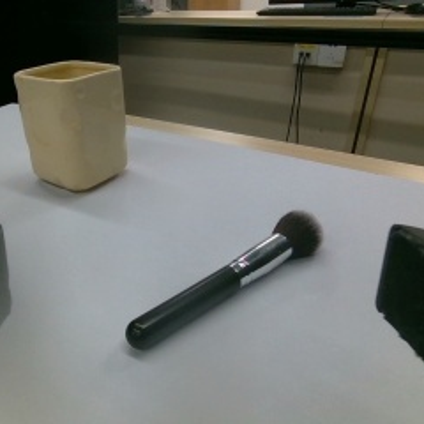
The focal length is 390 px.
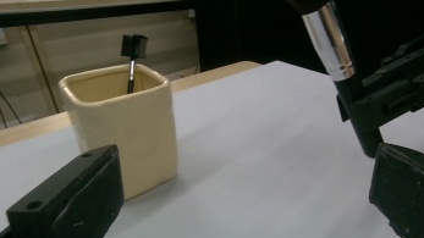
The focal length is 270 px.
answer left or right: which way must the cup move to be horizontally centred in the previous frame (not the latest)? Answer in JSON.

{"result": "right"}

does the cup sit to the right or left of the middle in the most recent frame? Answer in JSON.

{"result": "left"}

